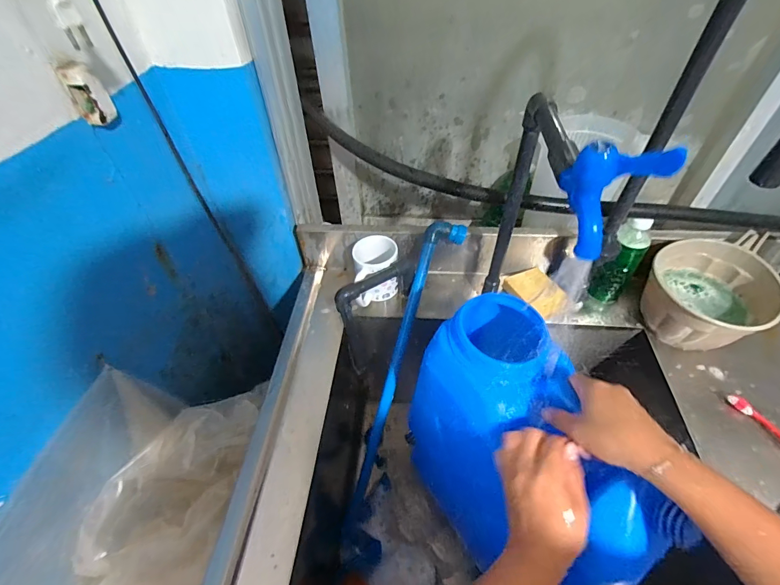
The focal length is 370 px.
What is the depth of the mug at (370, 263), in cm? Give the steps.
Edges: (373, 235), (379, 301)
Real size ~ 12.3 cm
Size in pixels = sqrt((379 - 373)**2 + (301 - 235)**2) = 66 px
Depth = focal length * real size / size in pixels = 370 * 12.3 / 66 = 69.0 cm
